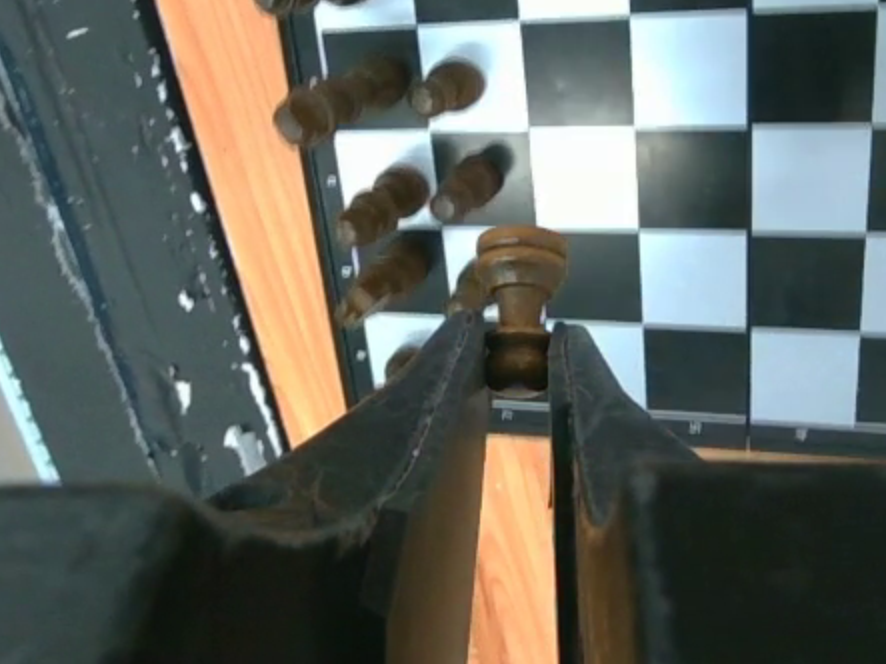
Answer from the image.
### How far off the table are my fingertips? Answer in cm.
I'd estimate 13.0 centimetres.

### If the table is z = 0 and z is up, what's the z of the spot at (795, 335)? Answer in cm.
Its height is 1.6 centimetres.

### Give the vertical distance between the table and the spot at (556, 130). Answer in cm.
Its height is 1.6 centimetres.

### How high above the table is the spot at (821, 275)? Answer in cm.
It's 1.7 centimetres up.

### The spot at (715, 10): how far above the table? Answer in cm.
It's 1.7 centimetres up.

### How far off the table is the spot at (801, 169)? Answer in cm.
It's 1.7 centimetres up.

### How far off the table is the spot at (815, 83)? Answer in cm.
Its height is 1.7 centimetres.

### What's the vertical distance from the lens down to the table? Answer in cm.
It's 25.8 centimetres up.

